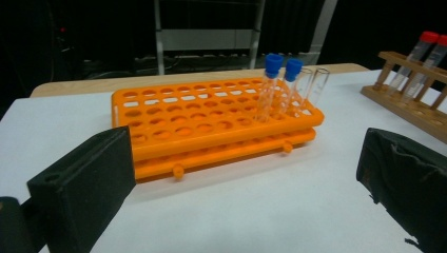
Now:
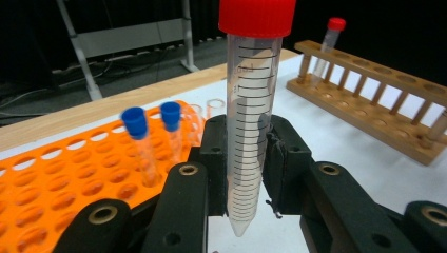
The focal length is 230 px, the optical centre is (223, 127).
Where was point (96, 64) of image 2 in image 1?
[167, 59]
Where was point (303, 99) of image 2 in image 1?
[377, 104]
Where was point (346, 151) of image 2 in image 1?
hidden
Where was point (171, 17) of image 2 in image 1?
[242, 27]
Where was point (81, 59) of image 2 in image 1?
[159, 51]
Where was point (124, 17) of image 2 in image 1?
[202, 21]
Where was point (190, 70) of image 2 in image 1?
hidden
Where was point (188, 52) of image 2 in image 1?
[250, 61]
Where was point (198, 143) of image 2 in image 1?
[292, 106]
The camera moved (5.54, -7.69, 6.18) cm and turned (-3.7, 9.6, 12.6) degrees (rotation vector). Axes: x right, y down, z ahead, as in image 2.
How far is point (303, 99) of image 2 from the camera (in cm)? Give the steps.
Match in image 1: (377, 104)
Lens distortion: small
Without the rotation = (377, 104) rotated by (3.7, -9.6, -12.6) degrees = (319, 65)
Disparity in y = 65 - 99 = -34 px
Pixels from centre = 65 - 127 = -62 px
Depth = (focal length · move down - pixels from centre · move ahead) / disparity = (230 · (-7.69) - (-62) · 6.18) / (-34) = (-1768.7 - (-383.16)) / (-34) = -1385.54 / (-34) = 40.8 cm
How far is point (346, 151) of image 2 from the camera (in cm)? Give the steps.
Match in image 1: hidden, so can't triangulate
Estimated depth ≈ 30.4 cm
